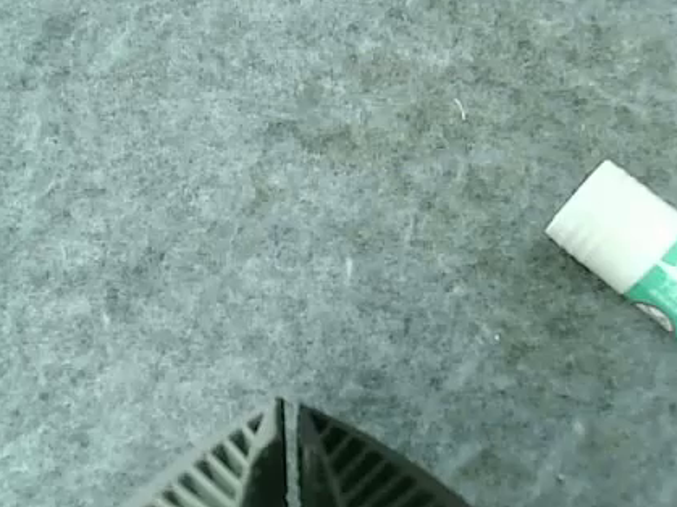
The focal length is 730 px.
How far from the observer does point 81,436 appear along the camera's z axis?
150 mm

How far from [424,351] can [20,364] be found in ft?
0.28

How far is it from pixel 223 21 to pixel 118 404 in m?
0.10

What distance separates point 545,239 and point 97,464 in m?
0.11

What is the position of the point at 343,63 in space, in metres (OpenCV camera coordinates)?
(0.001, -0.045, 0.179)

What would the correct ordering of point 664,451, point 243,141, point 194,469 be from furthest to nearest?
point 243,141
point 664,451
point 194,469

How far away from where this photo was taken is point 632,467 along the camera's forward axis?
0.15 m

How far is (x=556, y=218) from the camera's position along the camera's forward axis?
0.15 metres

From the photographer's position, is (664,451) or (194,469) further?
(664,451)

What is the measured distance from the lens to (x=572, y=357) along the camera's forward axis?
15.4cm

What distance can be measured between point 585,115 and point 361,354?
78 mm

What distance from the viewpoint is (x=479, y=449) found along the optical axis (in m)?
0.15

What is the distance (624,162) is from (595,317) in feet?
0.12

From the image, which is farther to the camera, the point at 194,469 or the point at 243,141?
the point at 243,141

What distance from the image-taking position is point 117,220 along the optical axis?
0.17 meters

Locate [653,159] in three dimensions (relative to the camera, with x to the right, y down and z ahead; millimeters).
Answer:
(72, -22, 170)

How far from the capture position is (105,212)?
0.17 meters

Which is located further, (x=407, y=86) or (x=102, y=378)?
(x=407, y=86)

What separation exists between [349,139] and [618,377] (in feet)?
0.26

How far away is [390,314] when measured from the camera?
0.16 meters

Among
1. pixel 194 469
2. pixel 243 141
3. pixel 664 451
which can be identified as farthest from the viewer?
pixel 243 141

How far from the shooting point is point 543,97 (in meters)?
0.17

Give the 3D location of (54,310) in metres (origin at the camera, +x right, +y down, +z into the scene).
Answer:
(-0.062, 0.013, 0.159)
